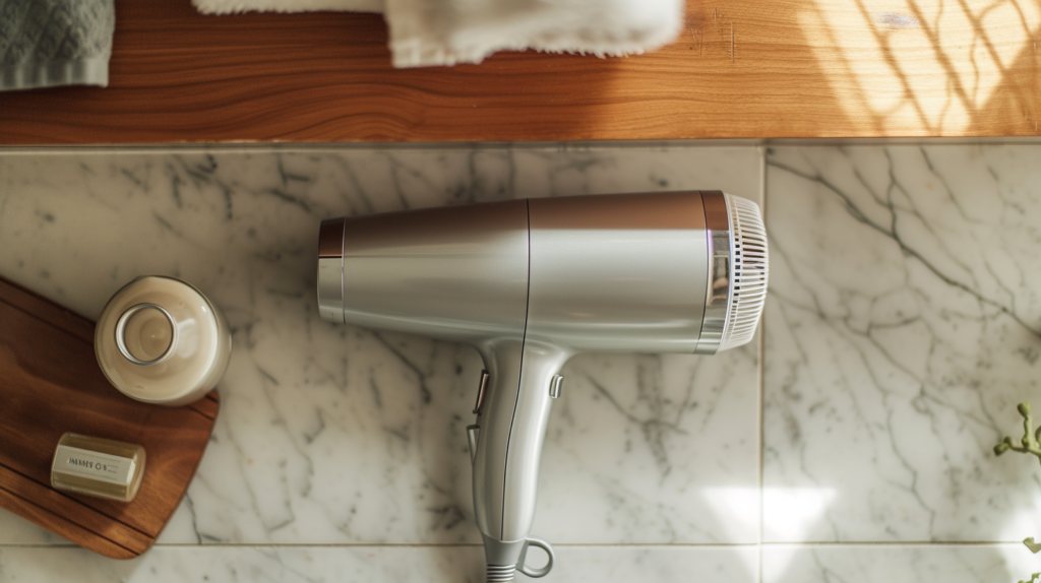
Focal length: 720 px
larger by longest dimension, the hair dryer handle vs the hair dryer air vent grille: hair dryer handle
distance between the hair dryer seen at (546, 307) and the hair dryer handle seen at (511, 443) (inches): 3
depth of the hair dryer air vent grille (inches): 15
